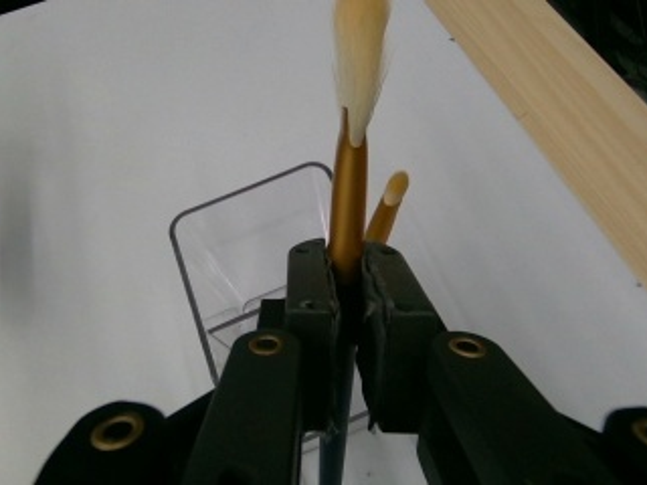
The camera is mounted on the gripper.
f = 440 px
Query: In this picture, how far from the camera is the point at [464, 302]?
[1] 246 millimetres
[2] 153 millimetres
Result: 1
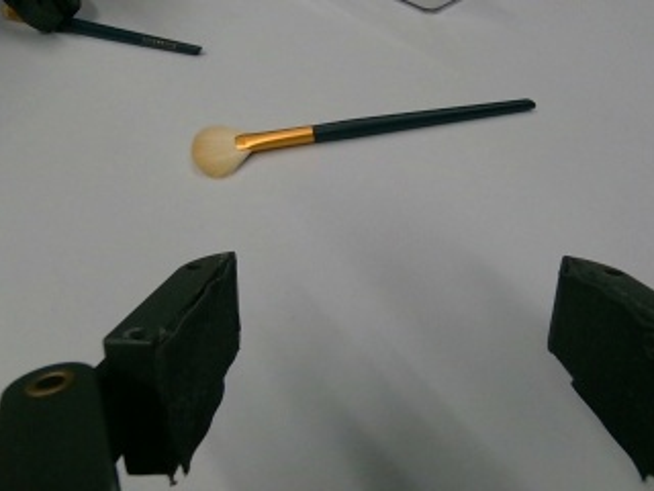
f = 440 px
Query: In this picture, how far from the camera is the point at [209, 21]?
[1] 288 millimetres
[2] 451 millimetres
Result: 1
